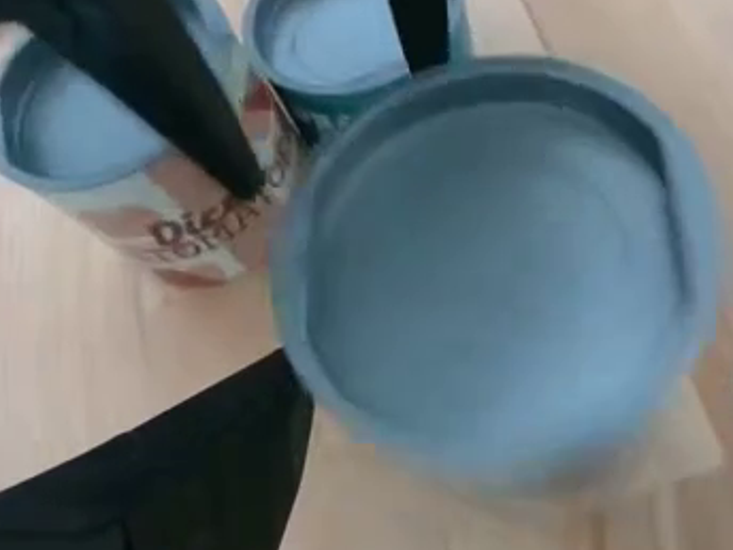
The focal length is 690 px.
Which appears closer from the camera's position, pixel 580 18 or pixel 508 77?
pixel 508 77

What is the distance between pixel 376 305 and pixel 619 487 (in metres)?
0.090

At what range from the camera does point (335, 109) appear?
0.631ft

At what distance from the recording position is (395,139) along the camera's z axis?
0.373ft

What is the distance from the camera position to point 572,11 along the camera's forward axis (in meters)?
0.215

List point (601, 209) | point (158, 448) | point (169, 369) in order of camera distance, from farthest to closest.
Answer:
point (169, 369)
point (601, 209)
point (158, 448)

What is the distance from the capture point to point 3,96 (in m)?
0.182

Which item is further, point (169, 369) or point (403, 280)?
point (169, 369)

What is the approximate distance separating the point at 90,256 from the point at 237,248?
5.6 cm

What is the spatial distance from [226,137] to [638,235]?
7.3 cm

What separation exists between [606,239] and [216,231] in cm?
11.7

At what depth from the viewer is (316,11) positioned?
208mm

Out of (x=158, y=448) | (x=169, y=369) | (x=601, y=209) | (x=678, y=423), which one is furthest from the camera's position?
(x=169, y=369)

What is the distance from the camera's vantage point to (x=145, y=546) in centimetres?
6.5

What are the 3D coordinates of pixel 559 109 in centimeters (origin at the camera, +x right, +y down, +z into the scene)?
(3.1, -2.7, 10.7)

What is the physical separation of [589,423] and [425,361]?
24 millimetres

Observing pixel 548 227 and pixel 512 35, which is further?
pixel 512 35

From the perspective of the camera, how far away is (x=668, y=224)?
94 millimetres

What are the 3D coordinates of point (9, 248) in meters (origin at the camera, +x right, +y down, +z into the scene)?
(-0.111, -0.009, 0.237)

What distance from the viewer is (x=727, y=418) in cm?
15.4

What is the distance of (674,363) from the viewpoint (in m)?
0.083

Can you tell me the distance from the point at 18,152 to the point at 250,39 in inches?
2.63

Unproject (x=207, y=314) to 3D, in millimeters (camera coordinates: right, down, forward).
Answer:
(-44, 11, 206)
